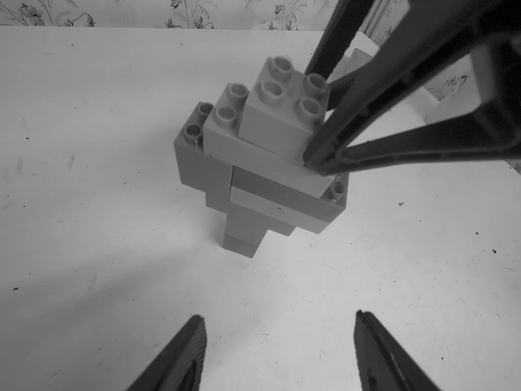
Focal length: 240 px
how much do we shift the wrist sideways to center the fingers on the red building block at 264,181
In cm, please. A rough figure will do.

1 centimetre left.

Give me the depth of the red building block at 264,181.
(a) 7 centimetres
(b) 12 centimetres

b

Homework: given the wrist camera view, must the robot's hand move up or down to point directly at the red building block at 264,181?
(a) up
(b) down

a

